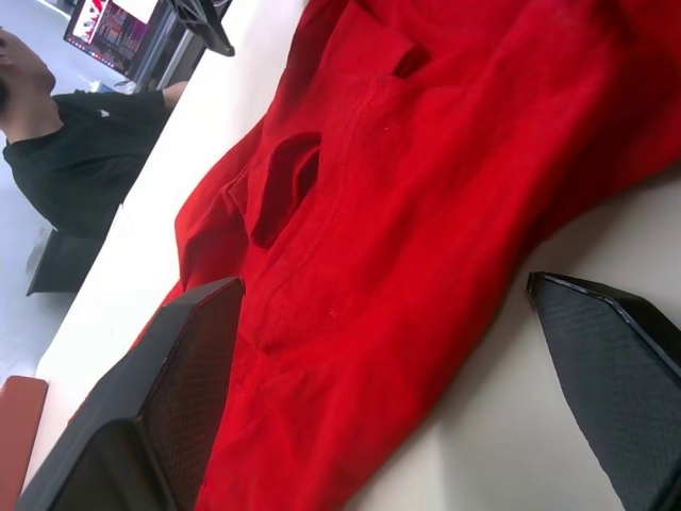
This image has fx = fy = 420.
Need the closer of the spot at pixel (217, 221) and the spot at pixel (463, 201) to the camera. The spot at pixel (463, 201).
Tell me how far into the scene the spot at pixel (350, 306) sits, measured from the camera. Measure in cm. Approximately 13.5cm.
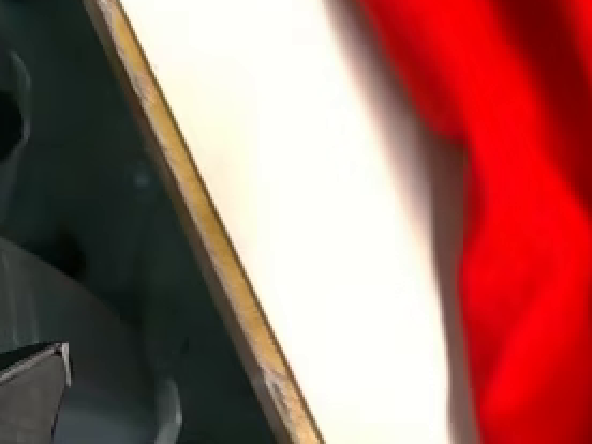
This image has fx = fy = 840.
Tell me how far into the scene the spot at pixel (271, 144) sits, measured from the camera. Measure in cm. Approximately 14.8cm.
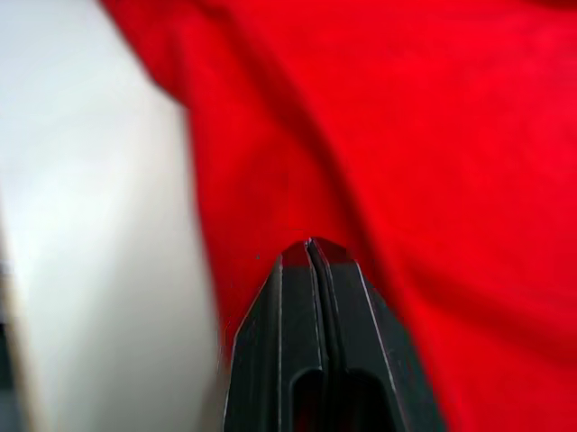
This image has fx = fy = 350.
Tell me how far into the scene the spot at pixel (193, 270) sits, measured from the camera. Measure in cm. Approximately 11.2cm.
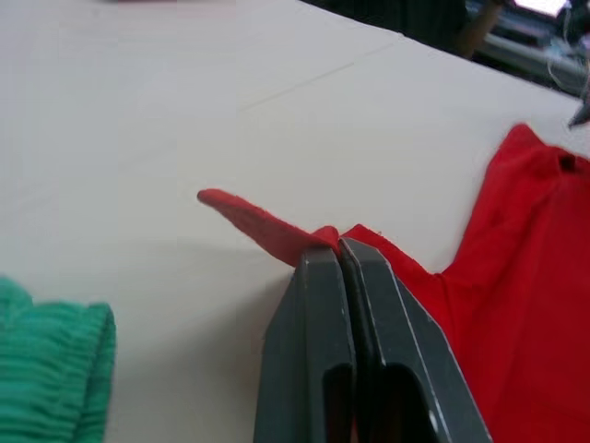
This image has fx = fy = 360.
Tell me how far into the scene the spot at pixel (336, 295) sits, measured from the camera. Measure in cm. Approximately 6.7cm.
